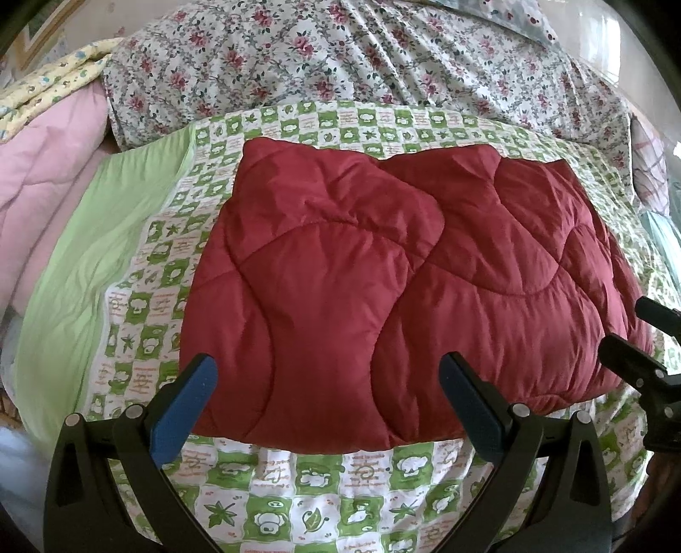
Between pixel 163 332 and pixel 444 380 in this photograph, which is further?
pixel 163 332

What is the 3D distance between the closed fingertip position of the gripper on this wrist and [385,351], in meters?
0.041

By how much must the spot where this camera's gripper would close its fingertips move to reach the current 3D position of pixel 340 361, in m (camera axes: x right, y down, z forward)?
(0.008, 0.014, 0.018)

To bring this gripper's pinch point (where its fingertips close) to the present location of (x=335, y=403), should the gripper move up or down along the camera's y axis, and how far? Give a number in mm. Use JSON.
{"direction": "down", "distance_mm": 38}

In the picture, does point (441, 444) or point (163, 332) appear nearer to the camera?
point (441, 444)

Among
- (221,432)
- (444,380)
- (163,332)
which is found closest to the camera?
(444,380)

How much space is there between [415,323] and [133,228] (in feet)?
1.554

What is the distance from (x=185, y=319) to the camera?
0.593 ft

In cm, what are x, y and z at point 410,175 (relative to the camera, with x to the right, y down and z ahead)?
(8.4, -10.5, 24.5)

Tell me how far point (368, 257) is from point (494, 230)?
0.345ft

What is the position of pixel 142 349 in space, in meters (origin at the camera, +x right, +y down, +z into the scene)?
(-0.216, 0.083, 0.242)

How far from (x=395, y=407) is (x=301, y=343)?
0.069 metres

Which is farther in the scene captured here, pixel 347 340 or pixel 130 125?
pixel 130 125

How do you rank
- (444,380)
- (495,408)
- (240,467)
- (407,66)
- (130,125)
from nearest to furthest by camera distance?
(495,408), (444,380), (240,467), (407,66), (130,125)

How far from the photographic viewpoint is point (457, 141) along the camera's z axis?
0.440 metres

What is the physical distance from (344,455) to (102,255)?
0.482m

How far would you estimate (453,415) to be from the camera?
12.8 cm

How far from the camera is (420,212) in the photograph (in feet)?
0.652

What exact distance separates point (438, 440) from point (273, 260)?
0.171 meters

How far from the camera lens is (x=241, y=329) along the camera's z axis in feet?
0.552

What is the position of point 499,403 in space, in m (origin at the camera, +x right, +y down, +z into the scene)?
(0.054, 0.040, 0.063)

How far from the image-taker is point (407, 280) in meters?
0.171

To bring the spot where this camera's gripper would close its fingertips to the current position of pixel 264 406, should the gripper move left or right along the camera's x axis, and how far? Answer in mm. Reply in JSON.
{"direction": "left", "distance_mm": 39}

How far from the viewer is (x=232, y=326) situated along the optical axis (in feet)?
0.558

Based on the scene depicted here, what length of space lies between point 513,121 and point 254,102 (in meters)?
0.622

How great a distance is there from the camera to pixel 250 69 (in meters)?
0.395

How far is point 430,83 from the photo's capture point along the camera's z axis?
0.426 meters
